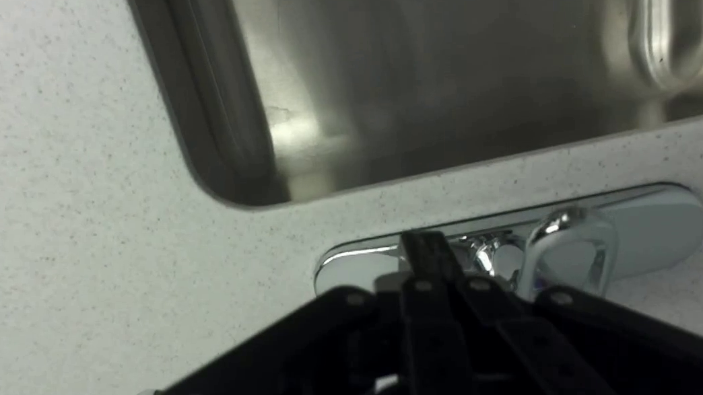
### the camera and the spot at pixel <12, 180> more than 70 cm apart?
no

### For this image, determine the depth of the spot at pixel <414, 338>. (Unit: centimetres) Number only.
9.9

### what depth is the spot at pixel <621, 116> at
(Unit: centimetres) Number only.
40.2

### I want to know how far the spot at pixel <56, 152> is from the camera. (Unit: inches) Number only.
12.2

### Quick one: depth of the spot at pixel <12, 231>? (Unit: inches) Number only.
13.0

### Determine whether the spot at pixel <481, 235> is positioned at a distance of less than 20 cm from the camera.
no

